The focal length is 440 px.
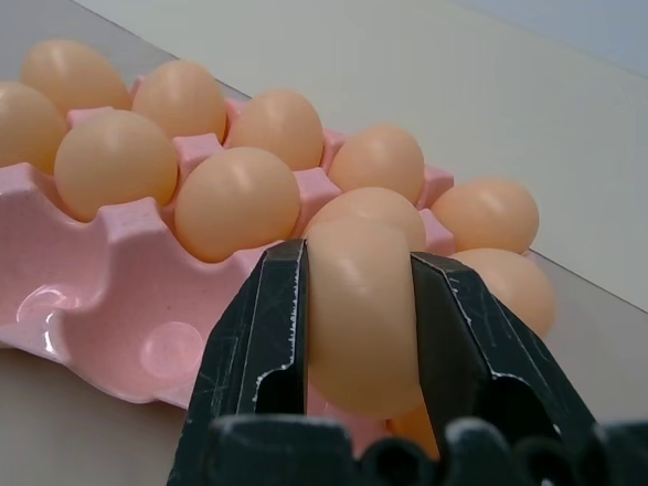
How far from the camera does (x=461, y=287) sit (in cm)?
7.5

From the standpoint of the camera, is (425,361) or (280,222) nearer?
(425,361)

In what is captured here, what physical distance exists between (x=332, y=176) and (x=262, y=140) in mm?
31

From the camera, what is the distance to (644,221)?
0.822 ft

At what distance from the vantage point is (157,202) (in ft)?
0.474

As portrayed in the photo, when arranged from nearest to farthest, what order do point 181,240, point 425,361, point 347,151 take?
1. point 425,361
2. point 181,240
3. point 347,151

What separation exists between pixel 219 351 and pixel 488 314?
4.2 cm

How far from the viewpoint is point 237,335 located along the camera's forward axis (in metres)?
0.066

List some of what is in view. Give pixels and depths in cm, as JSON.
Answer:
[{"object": "pale orange egg", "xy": [361, 328], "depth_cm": 8.3}]

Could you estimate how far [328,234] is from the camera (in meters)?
0.093

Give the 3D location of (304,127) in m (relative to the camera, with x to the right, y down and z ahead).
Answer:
(-0.008, -0.047, 0.178)

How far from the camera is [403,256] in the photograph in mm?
91

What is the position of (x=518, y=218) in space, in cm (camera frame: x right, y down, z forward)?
(7.3, -0.9, 16.3)

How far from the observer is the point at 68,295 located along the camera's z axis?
0.447ft

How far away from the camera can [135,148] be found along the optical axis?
0.142 meters

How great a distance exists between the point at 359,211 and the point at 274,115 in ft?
0.248

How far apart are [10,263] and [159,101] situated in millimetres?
83

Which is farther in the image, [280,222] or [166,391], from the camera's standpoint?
[280,222]
